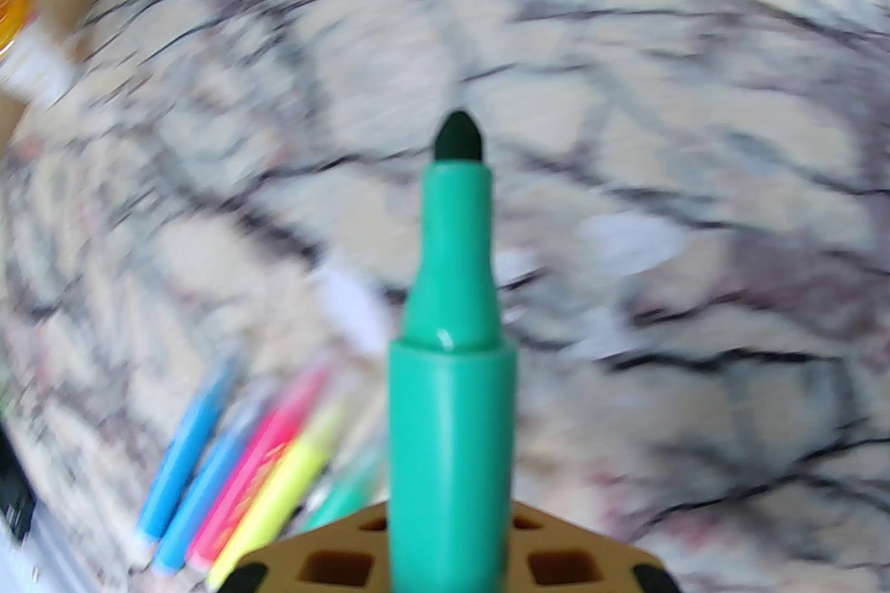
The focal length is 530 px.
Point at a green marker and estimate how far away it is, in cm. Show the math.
Position in the image: (452, 364)
Edges: (388, 362), (516, 362)
Apparent size = 516 - 388 = 128 px
True size ~ 1.4 cm
Distance = focal length * true size / apparent size = 530 * 1.4 / 128 = 5.8 cm
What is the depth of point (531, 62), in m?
0.228
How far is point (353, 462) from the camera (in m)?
0.184
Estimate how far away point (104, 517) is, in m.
0.217
